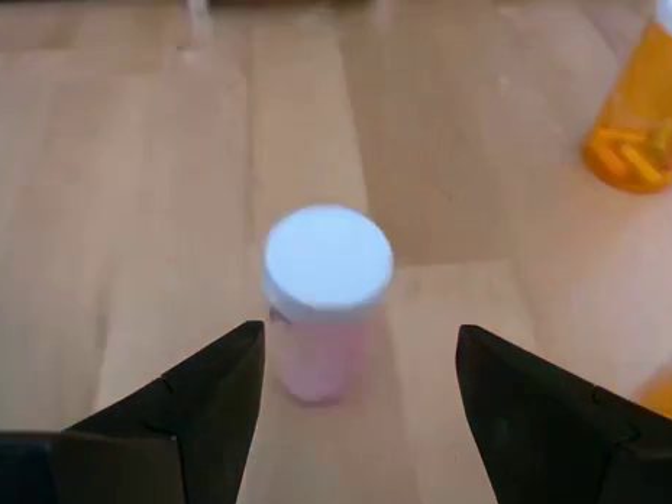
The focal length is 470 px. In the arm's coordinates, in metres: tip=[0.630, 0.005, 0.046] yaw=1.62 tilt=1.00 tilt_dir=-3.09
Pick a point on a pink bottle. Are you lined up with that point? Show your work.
Pink bottle: at (325, 301)
Going straight down, the gripper lands at: (363, 347)
Error right in the image ≈ -0.009 m
Error up in the image ≈ 0.001 m
Image right, in the arm's axes = (cos(yaw), sin(yaw)) = (cos(1.62), sin(1.62)) = (-0.049, 0.999)
Image up, in the arm's axes = (-sin(yaw), cos(yaw)) = (-0.999, -0.049)
Move = error right × image right + error up × image up = -0.009 × (-0.049, 0.999) + 0.001 × (-0.999, -0.049) = (-0.001, -0.009) m
Goal = tip + move = (0.630, 0.005) + (-0.001, -0.009) = (0.629, -0.004) m
Distance to move = √((-0.001)² + (-0.009)²) = 0.009 m
Lined up (within 0.02 m)? 0.009 < 0.02, so yes
